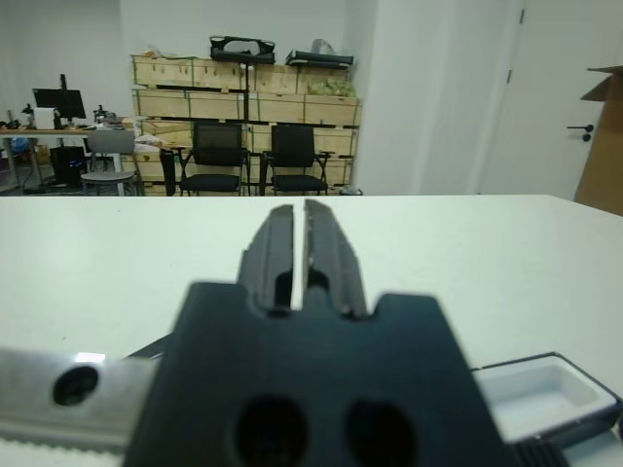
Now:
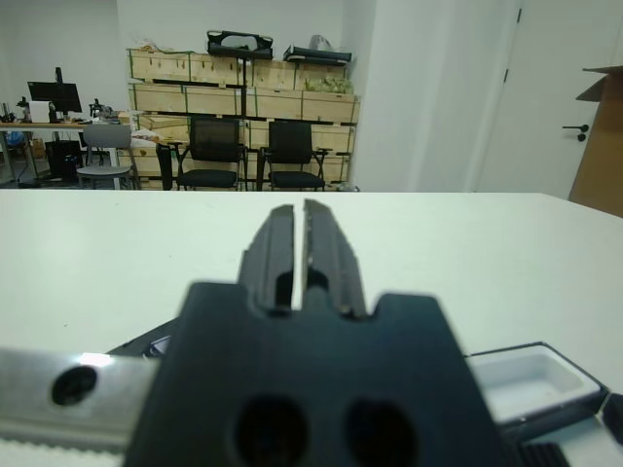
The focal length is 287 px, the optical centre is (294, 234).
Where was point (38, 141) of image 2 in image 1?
[43, 147]
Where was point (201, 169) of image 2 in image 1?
[204, 174]
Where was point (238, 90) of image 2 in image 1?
[241, 95]
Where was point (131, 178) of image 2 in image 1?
[135, 183]
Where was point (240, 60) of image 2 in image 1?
[243, 65]
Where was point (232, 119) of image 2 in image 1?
[234, 123]
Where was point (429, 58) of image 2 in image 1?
[431, 60]
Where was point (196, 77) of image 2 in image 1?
[199, 82]
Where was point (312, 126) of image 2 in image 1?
[315, 130]
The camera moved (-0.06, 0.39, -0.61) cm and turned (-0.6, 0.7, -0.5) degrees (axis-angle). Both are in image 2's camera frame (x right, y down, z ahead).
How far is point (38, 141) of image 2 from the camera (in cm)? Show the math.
Same point in image 1: (43, 147)
Lens distortion: small
With the camera's turn undone = (43, 147) rotated by (0.6, -0.7, 0.5) degrees = (37, 141)
Disparity in x = 37 − 38 = -1 px, too small to triangulate
Depth ≈ 341.5 cm
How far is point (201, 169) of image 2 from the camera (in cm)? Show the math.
Same point in image 1: (204, 174)
Lens distortion: small
With the camera's turn undone = (204, 174) rotated by (0.6, -0.7, 0.5) degrees = (200, 170)
Disparity in x = 200 − 201 = -1 px, too small to triangulate
Depth ≈ 248.9 cm
